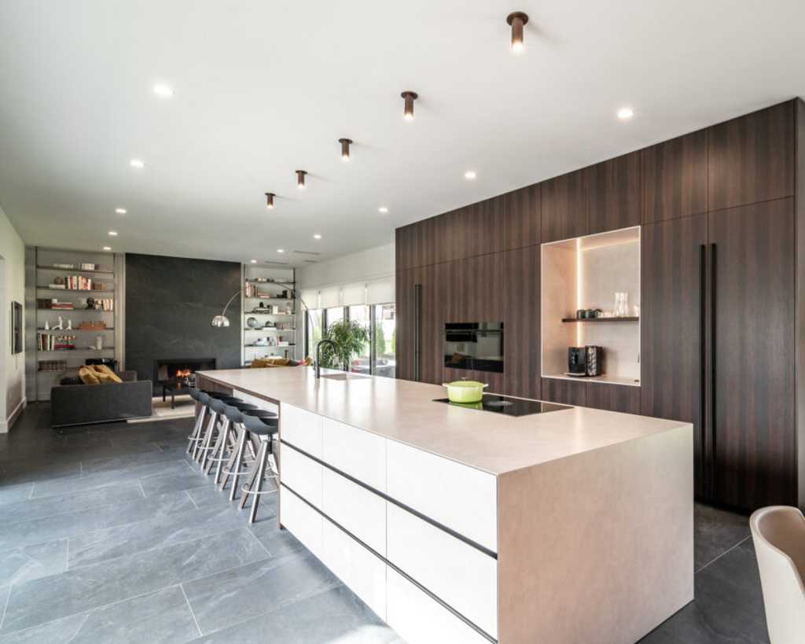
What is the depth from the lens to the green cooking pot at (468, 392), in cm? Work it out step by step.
Edges: (442, 386), (488, 386)
True size across the line of sight ≈ 26.8 cm
Size in the image = 488 - 442 = 46 px
Focal length ≈ 480 px
Distance = focal length × true size / size in the image = 480 × 26.8 / 46 = 279.7 cm
